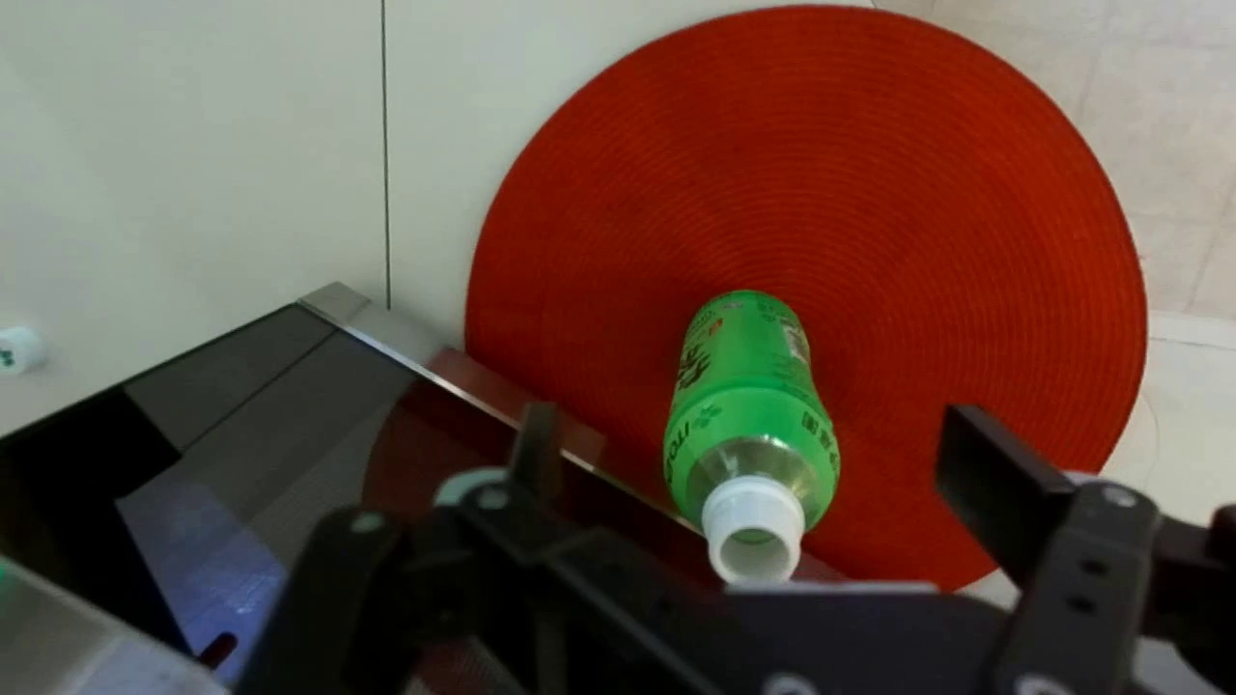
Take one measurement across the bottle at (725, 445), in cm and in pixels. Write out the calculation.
Actual span ≈ 6.2 cm
Edge pixels: (663, 464), (826, 415)
Span in the image = sqrt((826 - 663)^2 + (464 - 415)^2) = 170 px
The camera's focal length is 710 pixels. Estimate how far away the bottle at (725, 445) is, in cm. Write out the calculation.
Distance from the camera = focal length * actual span / span in the image = 710 * 6.2 / 170 = 25.9 cm
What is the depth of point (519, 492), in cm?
11.8
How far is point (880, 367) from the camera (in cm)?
40.5
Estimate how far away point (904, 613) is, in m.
0.092
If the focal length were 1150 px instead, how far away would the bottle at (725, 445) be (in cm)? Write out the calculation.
Distance from the camera = focal length * actual span / span in the image = 1150 * 6.2 / 170 = 41.9 cm
